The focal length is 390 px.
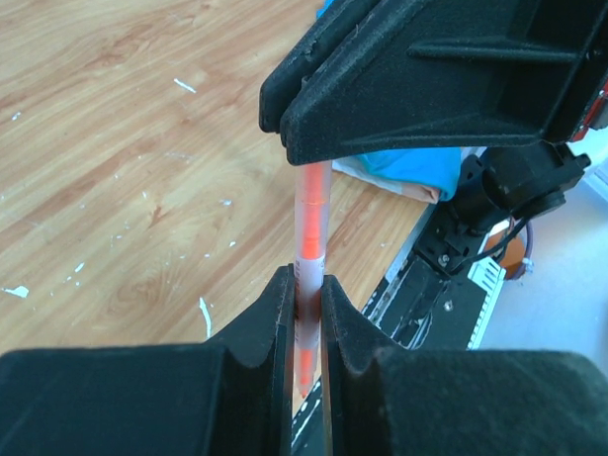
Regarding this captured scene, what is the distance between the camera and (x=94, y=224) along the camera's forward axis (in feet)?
1.07

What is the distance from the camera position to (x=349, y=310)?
3.98 inches

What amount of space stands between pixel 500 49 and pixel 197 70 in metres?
0.40

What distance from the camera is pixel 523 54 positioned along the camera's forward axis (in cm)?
9.6

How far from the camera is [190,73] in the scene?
0.43m

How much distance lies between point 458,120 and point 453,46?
2.3cm

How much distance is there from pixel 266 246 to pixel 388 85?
0.29m

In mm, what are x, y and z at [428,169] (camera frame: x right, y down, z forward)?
(142, -67, 438)

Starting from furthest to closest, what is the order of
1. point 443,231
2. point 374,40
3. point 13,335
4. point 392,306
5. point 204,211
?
point 443,231
point 392,306
point 204,211
point 13,335
point 374,40

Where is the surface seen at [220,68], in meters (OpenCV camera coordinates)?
(-0.095, -0.183, 0.445)

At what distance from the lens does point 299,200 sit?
0.359ft

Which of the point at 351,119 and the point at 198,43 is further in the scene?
the point at 198,43

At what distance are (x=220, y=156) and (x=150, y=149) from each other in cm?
6.7

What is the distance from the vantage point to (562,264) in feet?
1.70

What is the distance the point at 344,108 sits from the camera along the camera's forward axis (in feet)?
0.28

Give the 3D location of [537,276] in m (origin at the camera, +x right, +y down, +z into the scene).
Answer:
(0.302, 0.063, 0.490)

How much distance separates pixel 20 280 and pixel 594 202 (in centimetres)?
76.1

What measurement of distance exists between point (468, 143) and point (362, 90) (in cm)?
4.1

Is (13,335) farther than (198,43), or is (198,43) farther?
(198,43)

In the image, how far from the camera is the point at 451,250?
1.459ft

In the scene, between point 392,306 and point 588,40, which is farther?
point 392,306

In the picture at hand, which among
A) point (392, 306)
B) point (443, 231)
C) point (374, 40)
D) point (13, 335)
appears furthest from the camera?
point (443, 231)

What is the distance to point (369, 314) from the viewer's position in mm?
383
